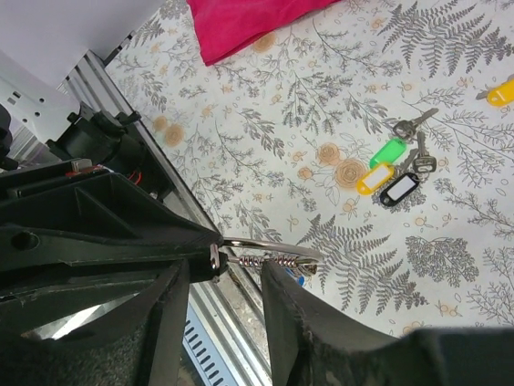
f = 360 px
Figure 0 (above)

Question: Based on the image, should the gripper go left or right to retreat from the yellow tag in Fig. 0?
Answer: Left.

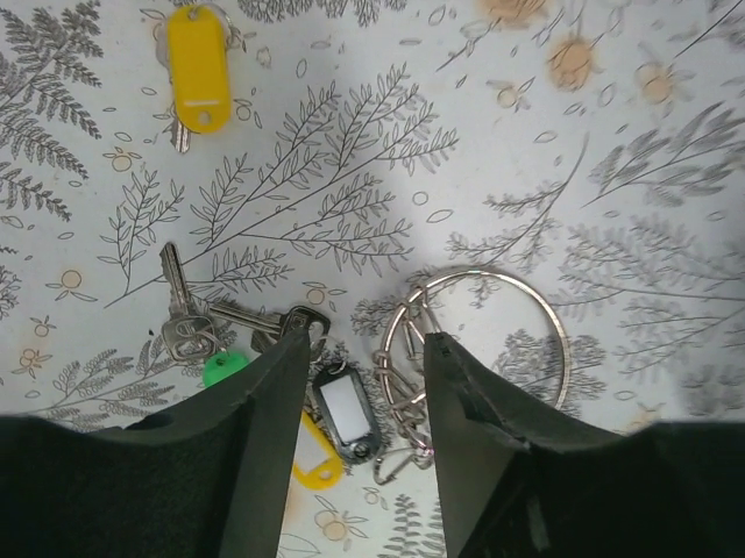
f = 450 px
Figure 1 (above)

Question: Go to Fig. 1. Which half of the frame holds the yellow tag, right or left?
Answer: Left.

